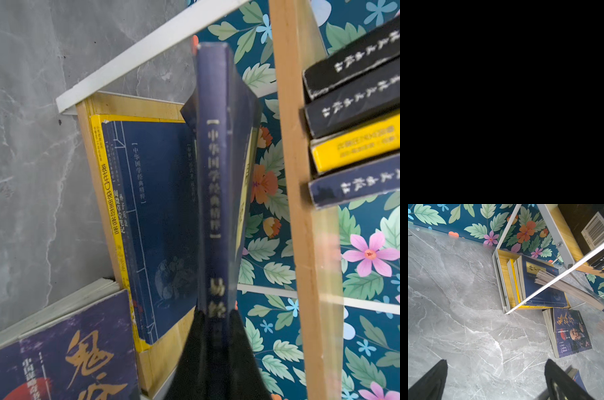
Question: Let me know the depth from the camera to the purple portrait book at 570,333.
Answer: around 40.0 centimetres

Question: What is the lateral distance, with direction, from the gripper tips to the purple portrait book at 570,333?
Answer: right by 27.5 centimetres

